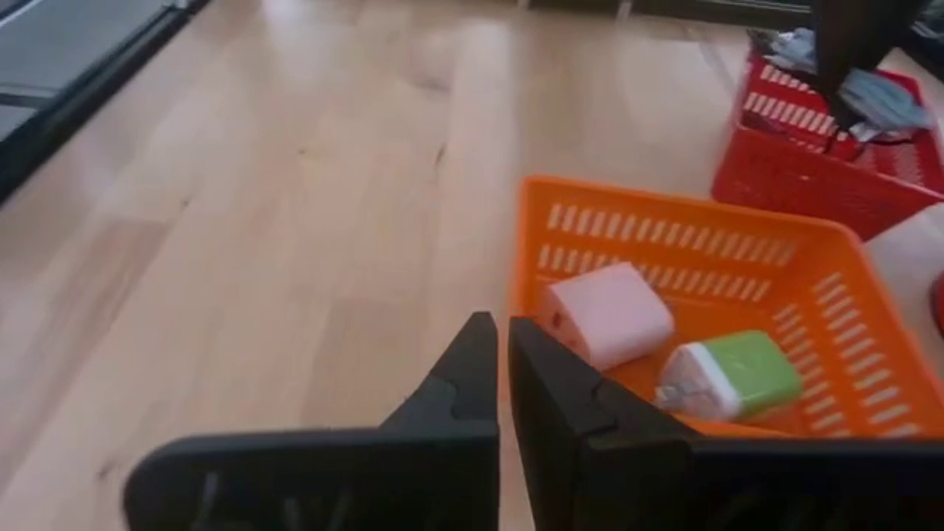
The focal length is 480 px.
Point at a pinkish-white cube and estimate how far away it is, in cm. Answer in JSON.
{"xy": [608, 313], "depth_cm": 20.8}
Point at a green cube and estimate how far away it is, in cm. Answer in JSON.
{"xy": [733, 375], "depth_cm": 18.6}
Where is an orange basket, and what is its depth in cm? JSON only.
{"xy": [826, 309], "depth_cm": 21.4}
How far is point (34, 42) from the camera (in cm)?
36.1
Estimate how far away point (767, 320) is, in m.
0.243
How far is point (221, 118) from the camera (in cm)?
32.4
